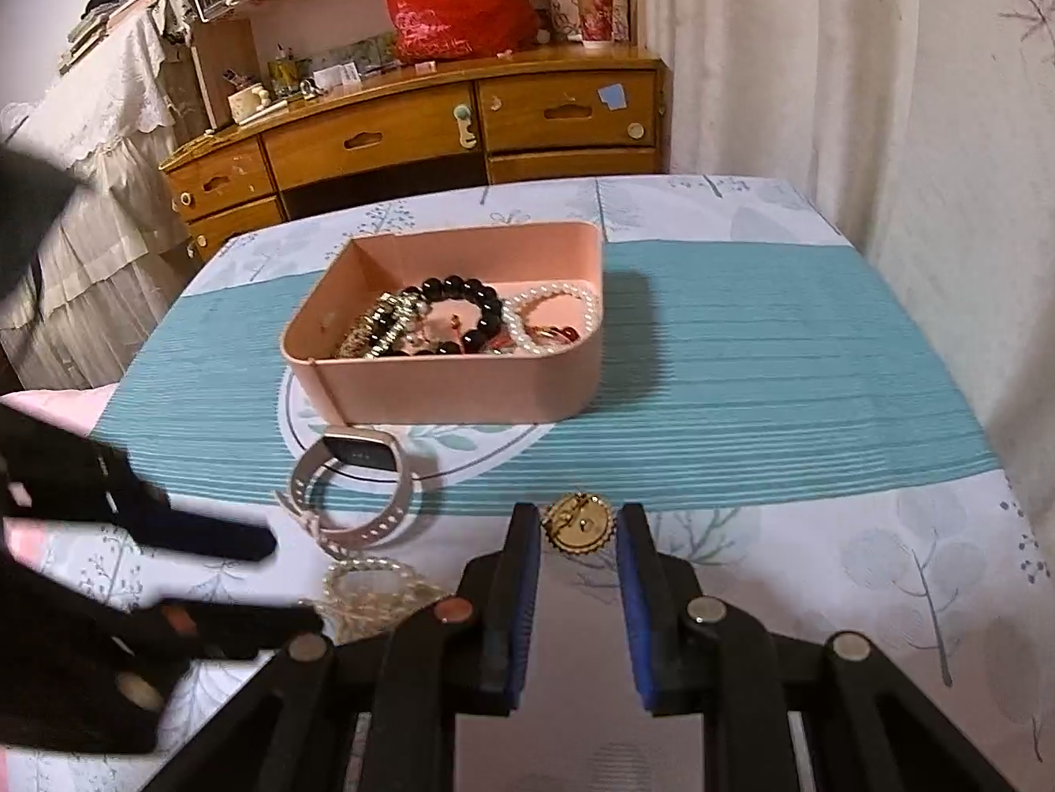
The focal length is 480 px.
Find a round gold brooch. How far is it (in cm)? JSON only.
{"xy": [577, 521], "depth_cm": 12.7}
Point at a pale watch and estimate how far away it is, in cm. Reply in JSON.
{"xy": [359, 488], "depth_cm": 21.6}
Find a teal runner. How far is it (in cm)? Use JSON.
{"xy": [773, 386], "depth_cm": 24.7}
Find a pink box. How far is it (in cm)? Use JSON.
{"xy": [449, 394], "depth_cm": 22.4}
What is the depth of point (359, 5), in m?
0.946
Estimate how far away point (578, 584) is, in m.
0.181
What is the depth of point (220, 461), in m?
0.229
